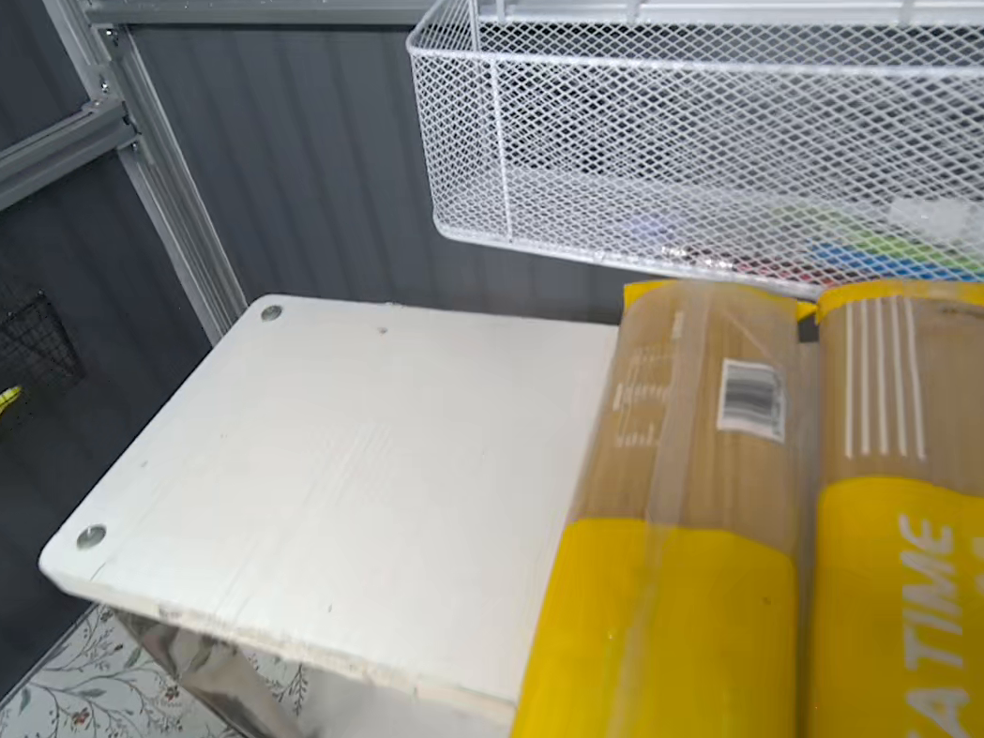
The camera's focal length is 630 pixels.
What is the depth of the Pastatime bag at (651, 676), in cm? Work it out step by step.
True size ≈ 7.8 cm
Endpoints: (533, 644), (796, 716)
Size in the image = √((796 − 533)² + (716 − 644)²) = 273 px
Depth = focal length × true size / size in the image = 630 × 7.8 / 273 = 18.0 cm
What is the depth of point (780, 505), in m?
0.218
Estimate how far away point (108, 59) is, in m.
0.611
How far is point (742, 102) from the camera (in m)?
0.284
